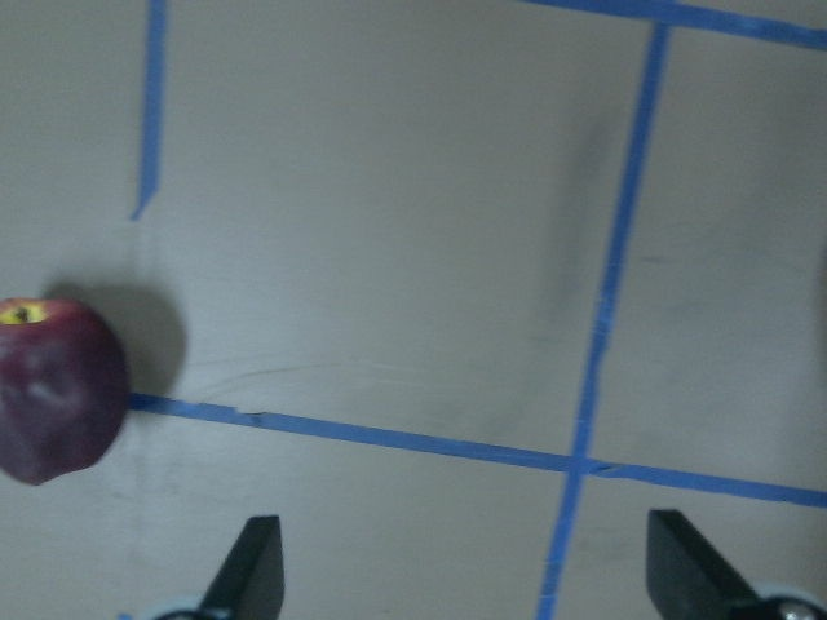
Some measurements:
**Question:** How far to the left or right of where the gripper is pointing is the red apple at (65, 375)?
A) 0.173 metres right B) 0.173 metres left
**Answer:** B

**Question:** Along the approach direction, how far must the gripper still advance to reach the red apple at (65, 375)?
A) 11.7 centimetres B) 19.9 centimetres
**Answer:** A

